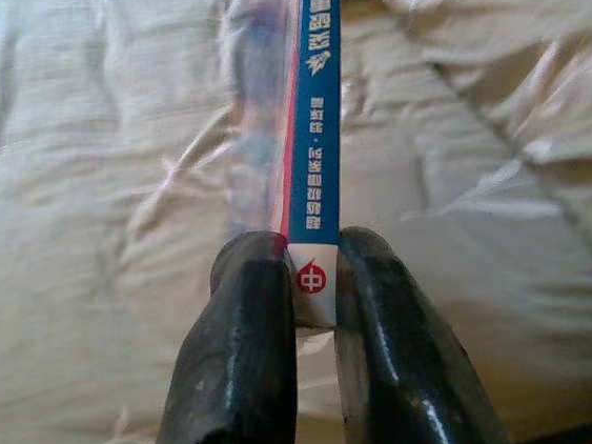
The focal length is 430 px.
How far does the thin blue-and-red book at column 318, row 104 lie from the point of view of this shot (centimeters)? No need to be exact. 10 centimeters
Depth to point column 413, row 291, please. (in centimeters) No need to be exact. 7 centimeters
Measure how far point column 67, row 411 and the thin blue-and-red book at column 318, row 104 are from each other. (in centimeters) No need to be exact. 30 centimeters
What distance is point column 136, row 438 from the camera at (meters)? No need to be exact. 0.29 meters
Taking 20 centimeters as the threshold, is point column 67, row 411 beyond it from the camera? yes
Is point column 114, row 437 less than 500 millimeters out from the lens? yes
